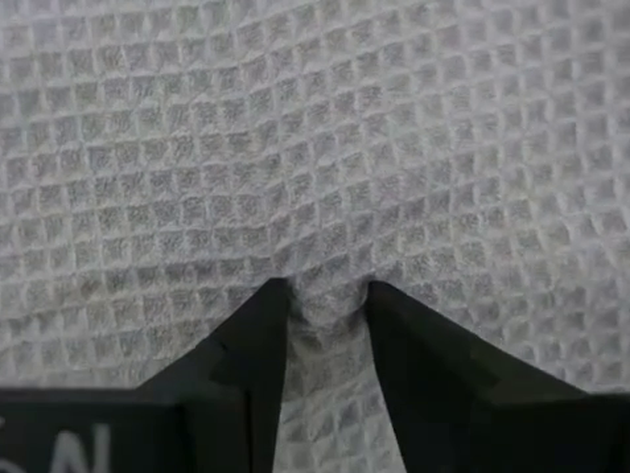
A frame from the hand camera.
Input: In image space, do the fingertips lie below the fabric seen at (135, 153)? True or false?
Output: true
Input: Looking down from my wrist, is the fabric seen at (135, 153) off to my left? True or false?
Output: true
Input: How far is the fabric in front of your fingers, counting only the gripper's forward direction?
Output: 0.9 cm
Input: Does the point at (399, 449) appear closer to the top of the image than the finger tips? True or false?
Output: false
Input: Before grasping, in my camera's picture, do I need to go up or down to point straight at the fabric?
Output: up
